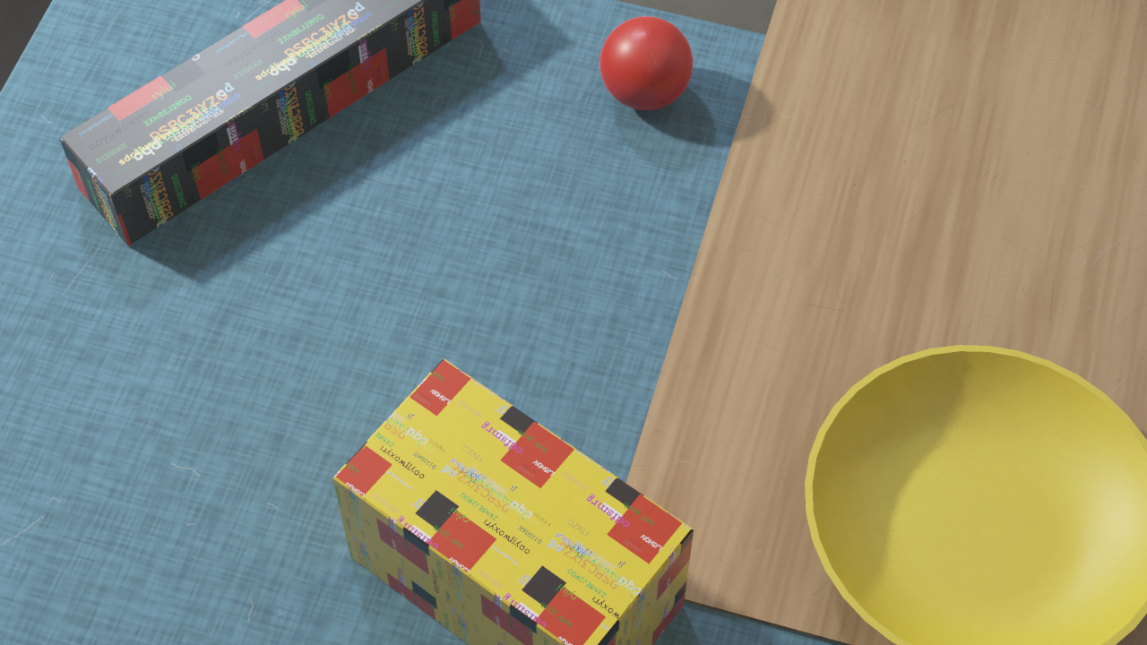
Q: Order the point at (628, 472) and the point at (810, 8) by distance to the camera: which is closest?
A: the point at (628, 472)
Q: Would you say the bowl near (982, 503) lies more than 2000mm from where the camera is?
A: no
Q: Depth reading at the box near (508, 525), in millimeters?
A: 719mm
Q: I want to know how far the bowl near (982, 503) is from the box near (508, 525). (Unit: millimeters)
A: 209mm
Q: Given the ball near (646, 63) and the point at (557, 538), return the one farther from the camera.
A: the ball near (646, 63)
Q: Estimate the real-world distance between the point at (45, 428) and the point at (549, 503). (Unit: millimeters)
A: 238mm
Q: Where along the depth axis is the point at (549, 503), counting from the camera, in millimeters?
A: 723mm
